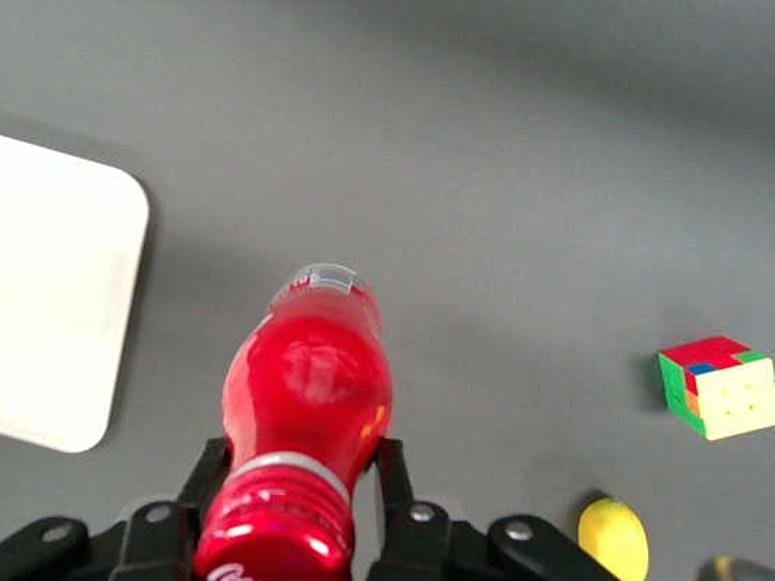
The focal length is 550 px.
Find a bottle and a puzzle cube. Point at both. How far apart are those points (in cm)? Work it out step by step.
Bottle: pixel (303, 415), depth ≈ 12.8 cm
Puzzle cube: pixel (716, 387), depth ≈ 41.9 cm
Gap in the image plane ≈ 31.1 cm
Depth gap = 41.9 − 12.8 = 29.1 cm
Distance = √(gap in the image plane² + depth gap²) = √(31.1² + 29.1²) = 42.6 cm
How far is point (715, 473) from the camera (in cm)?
49.2
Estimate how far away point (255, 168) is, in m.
0.45
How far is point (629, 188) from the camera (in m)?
0.44
